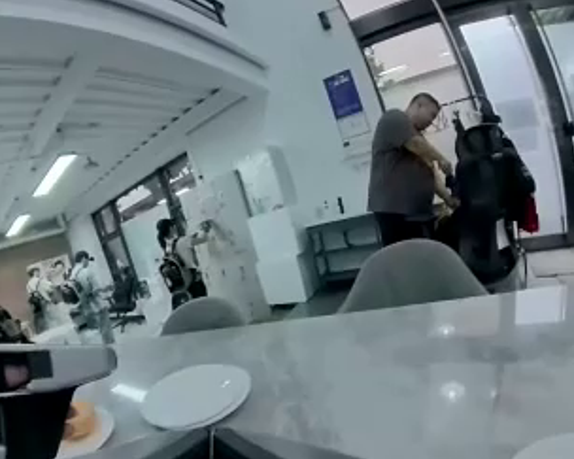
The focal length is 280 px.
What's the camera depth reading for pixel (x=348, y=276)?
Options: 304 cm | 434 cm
304 cm
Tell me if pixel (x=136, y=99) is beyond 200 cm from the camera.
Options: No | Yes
Yes
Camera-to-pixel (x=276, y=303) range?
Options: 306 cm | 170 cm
306 cm
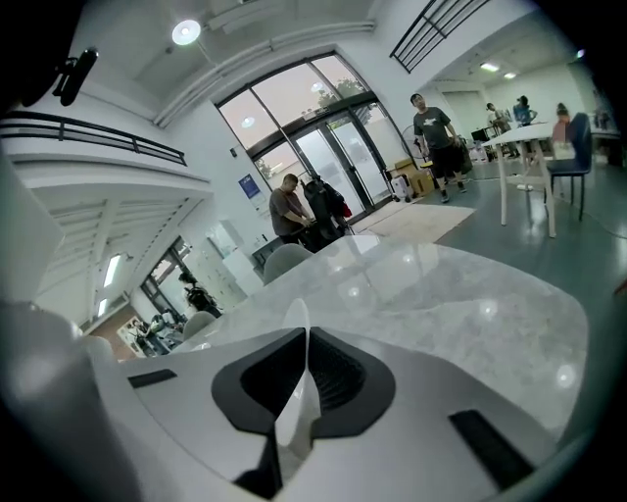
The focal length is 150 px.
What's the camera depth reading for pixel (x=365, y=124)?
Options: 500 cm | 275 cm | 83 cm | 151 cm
275 cm
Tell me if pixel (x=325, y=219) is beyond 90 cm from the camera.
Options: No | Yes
Yes
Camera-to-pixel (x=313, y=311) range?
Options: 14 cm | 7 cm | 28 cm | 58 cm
28 cm
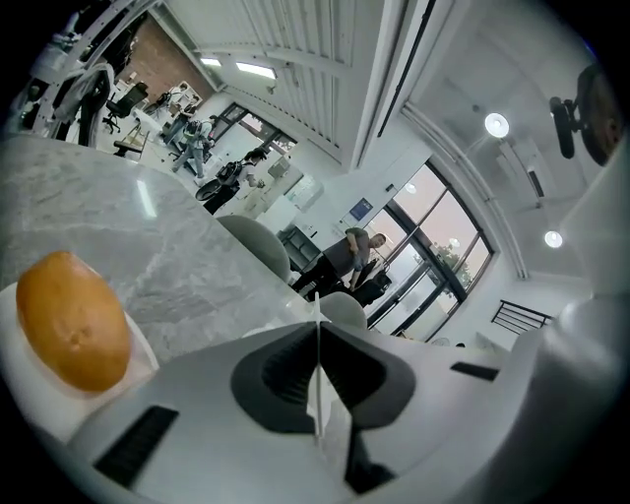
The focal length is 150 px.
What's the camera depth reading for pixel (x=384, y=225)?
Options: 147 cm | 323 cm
323 cm
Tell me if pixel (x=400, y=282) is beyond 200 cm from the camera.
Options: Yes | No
Yes
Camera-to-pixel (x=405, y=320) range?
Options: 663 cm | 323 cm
323 cm
